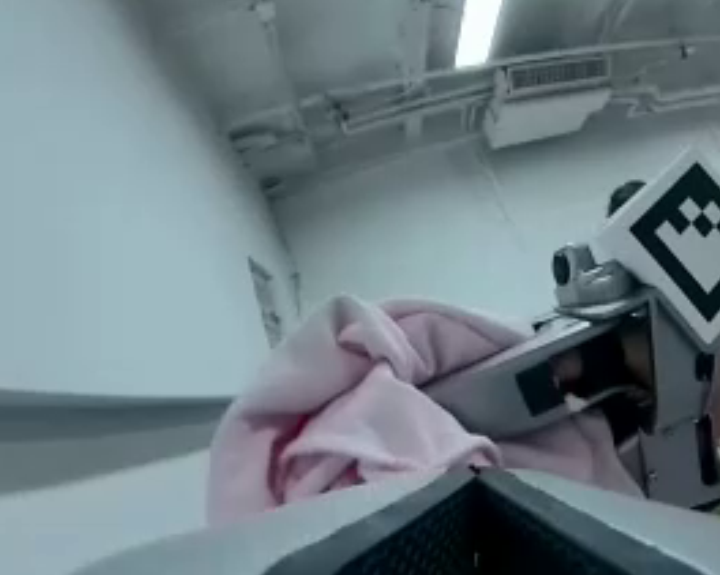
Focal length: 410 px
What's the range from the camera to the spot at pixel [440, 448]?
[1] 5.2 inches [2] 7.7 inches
1
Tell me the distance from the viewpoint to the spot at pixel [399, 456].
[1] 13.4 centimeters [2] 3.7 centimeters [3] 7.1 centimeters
1
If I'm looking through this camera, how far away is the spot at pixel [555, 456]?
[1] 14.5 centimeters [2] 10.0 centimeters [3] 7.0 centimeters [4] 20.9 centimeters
1
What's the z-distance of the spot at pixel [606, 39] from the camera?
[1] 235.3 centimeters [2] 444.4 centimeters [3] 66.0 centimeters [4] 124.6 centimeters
1
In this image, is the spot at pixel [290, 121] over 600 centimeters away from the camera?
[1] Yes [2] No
2
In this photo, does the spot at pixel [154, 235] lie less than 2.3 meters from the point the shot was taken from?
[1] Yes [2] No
1
